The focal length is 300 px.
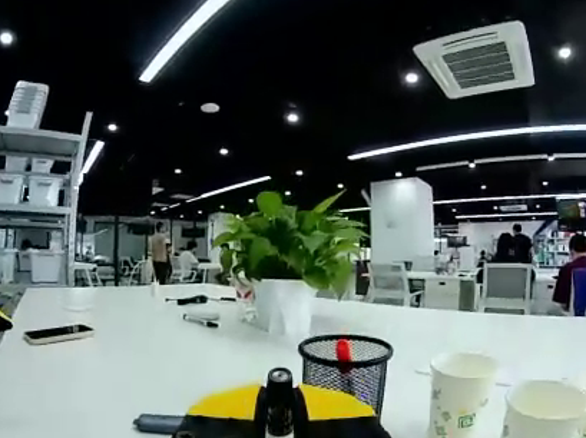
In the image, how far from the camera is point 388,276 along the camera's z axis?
3294 millimetres

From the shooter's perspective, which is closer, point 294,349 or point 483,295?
point 294,349

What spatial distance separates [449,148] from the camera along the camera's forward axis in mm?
4485

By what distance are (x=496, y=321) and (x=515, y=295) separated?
186.1 centimetres

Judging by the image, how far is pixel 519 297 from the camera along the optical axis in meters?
1.975

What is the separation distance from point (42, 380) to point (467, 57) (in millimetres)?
2881

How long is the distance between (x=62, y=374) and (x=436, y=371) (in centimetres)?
48.0

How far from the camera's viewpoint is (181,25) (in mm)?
1793

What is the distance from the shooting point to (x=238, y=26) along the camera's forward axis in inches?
85.10

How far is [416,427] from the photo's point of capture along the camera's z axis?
0.801 ft

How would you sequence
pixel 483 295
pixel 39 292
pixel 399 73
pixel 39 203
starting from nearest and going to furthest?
pixel 39 292, pixel 39 203, pixel 483 295, pixel 399 73

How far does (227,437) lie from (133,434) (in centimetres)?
25.1

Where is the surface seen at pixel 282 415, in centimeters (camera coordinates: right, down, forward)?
(-0.3, 7.7, 10.0)

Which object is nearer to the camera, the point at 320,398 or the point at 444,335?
the point at 320,398

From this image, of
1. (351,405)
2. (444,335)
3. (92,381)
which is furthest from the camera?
(444,335)

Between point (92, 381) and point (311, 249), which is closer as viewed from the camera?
point (92, 381)

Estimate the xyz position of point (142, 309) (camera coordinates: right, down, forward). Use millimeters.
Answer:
(-488, 289, 860)

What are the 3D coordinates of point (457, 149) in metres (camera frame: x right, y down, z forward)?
(2.785, -1.228, 4.475)

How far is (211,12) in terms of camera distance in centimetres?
167.9

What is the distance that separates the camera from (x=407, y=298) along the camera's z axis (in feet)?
10.068

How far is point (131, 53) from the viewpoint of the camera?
2.239 m

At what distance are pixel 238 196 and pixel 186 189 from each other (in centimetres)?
96.5

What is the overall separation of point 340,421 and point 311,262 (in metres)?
0.592
